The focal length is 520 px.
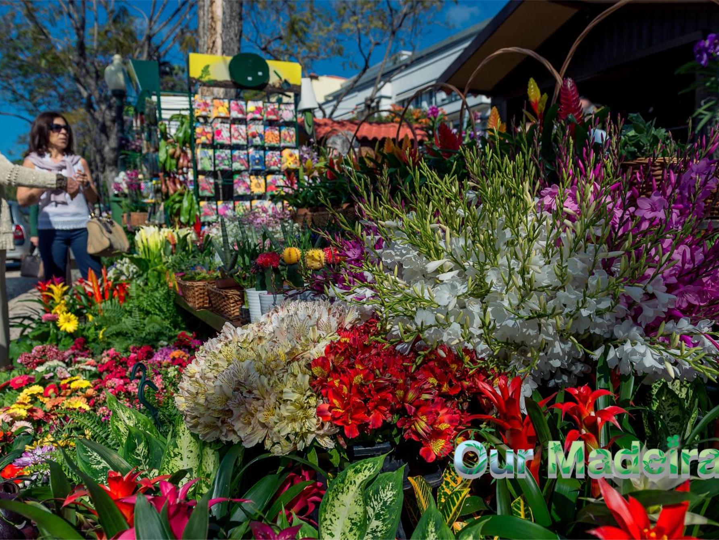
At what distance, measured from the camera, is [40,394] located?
3035 mm

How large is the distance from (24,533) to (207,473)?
394 mm

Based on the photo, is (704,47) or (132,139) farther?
(132,139)

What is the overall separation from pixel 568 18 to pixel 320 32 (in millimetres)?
12283

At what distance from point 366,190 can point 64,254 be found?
362 centimetres

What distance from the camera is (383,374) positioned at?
1.26 meters

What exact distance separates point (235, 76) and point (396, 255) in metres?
6.55

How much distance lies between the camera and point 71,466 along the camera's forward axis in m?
1.03

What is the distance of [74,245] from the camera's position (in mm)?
5018

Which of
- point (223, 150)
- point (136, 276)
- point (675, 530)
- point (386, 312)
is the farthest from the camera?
point (223, 150)

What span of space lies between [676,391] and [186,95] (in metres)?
9.39

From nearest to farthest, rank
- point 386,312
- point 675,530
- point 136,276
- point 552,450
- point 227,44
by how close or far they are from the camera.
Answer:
point 675,530
point 552,450
point 386,312
point 136,276
point 227,44

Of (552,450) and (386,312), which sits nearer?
(552,450)

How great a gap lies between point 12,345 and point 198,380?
379cm

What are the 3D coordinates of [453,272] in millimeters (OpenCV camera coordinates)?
(224, 7, 1243)

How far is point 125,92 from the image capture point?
30.1 feet

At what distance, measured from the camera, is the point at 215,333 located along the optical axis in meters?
3.98

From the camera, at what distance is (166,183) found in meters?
7.41

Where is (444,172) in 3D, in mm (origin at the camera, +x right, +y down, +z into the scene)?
(378, -428, 2299)

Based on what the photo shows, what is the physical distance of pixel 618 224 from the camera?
1.19 metres

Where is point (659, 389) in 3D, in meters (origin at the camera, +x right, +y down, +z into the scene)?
(0.75, 0.30, 1.28)

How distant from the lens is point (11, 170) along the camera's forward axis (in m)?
3.60

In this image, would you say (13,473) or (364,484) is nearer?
(364,484)
